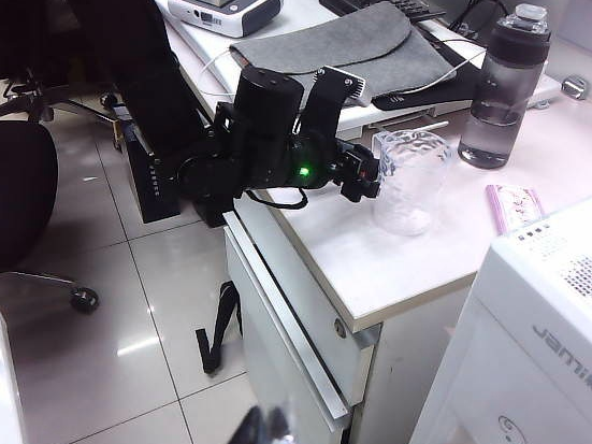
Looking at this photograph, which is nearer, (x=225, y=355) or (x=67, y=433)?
(x=67, y=433)

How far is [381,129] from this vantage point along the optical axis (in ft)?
2.322

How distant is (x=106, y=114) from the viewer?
215.0 centimetres

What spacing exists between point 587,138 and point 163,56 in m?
0.666

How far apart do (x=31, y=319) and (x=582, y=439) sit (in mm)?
1465

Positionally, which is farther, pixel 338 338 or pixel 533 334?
pixel 338 338

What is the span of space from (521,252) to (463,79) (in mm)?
543

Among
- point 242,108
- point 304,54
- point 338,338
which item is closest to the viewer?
point 242,108

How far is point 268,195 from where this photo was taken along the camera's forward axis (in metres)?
0.633

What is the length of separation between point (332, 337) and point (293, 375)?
0.169 meters

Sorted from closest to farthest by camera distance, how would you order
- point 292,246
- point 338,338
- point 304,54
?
point 338,338 < point 292,246 < point 304,54

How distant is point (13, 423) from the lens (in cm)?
42.6

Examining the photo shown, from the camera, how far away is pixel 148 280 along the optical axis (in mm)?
1515

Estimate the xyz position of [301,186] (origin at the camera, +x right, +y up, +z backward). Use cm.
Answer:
(0.6, 3.8, -52.7)

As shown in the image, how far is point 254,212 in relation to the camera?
29.72 inches

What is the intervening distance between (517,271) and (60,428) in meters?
1.227

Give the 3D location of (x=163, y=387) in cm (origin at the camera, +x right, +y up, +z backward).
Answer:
(-33.4, -41.9, -125.4)

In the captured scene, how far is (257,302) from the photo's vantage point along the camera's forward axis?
0.830m

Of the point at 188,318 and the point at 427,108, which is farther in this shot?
the point at 188,318

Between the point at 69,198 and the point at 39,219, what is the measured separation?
731 mm

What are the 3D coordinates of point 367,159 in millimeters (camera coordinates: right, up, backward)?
(76, 66, -513)

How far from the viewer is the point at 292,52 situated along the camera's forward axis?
756 mm

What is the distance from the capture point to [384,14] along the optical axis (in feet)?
2.618
